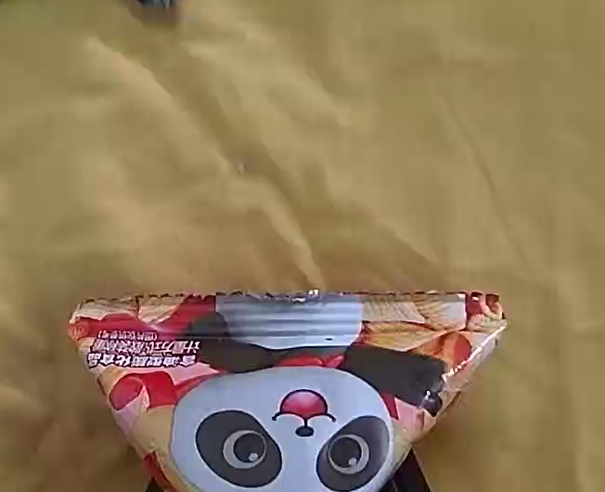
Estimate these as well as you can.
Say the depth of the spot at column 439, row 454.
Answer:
In camera coordinates, the spot at column 439, row 454 has a depth of 5.3 in.
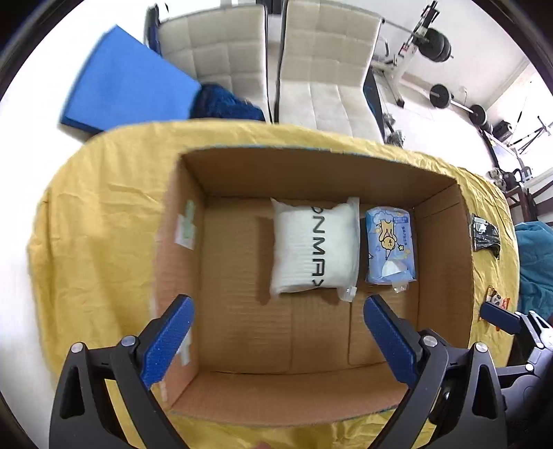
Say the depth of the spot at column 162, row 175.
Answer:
In camera coordinates, the spot at column 162, row 175 has a depth of 10.5 in.
